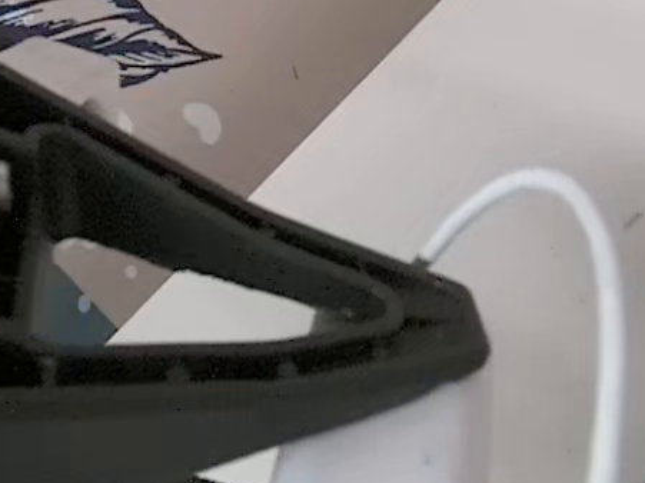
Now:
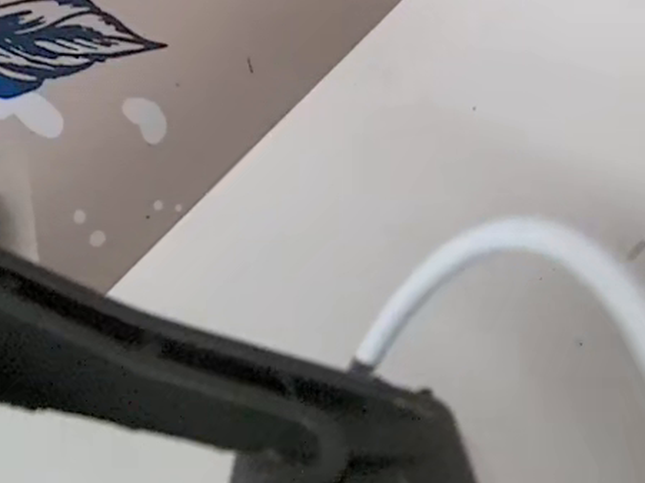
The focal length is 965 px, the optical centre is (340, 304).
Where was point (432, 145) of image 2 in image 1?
[458, 137]
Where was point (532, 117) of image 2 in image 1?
[545, 111]
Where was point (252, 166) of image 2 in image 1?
[299, 160]
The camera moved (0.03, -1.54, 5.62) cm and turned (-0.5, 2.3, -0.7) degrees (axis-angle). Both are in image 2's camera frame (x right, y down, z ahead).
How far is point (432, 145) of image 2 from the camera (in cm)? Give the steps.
Match in image 1: (458, 137)
Lens distortion: small, but non-square pixels can throw off triangulation
Depth by eye ≈ 39.5 cm
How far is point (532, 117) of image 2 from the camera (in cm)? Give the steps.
Match in image 1: (545, 111)
Lens distortion: small, but non-square pixels can throw off triangulation
Depth by eye ≈ 37.7 cm
